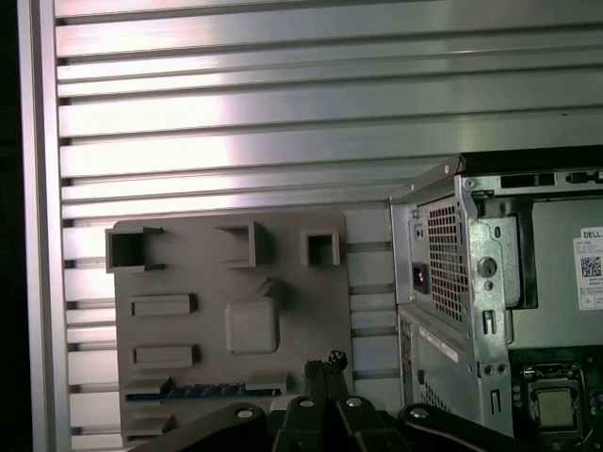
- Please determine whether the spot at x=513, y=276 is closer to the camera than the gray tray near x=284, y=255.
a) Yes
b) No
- a) Yes
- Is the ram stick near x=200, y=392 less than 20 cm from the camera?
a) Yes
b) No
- b) No
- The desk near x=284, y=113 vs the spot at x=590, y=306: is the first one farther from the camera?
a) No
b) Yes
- b) Yes
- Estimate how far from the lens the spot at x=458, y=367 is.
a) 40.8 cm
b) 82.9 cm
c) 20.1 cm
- c) 20.1 cm
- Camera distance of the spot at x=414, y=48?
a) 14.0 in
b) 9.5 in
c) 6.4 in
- a) 14.0 in
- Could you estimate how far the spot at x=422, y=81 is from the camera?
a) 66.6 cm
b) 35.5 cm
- b) 35.5 cm
